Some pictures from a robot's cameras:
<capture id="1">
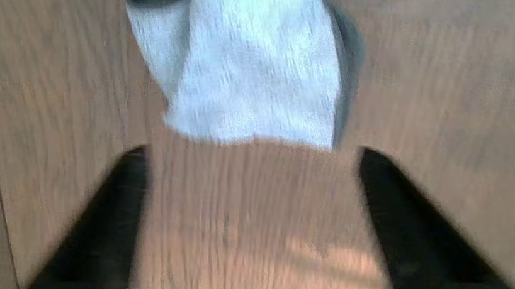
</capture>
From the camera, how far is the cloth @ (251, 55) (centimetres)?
about 23.0 centimetres
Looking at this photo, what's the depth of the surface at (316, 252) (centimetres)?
about 33.5 centimetres
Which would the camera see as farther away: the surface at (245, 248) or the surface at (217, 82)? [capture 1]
the surface at (245, 248)
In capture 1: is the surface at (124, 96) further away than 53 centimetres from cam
no
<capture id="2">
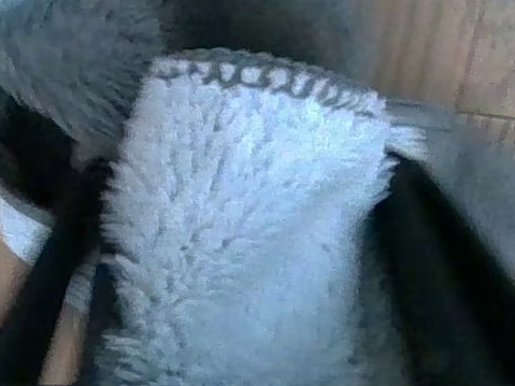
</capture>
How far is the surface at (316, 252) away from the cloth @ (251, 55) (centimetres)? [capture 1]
about 18.1 centimetres
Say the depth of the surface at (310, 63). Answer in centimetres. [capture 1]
about 23.2 centimetres
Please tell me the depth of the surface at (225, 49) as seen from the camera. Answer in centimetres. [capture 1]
about 22.7 centimetres
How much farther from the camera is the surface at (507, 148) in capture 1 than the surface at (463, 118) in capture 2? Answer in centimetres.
12.2 centimetres
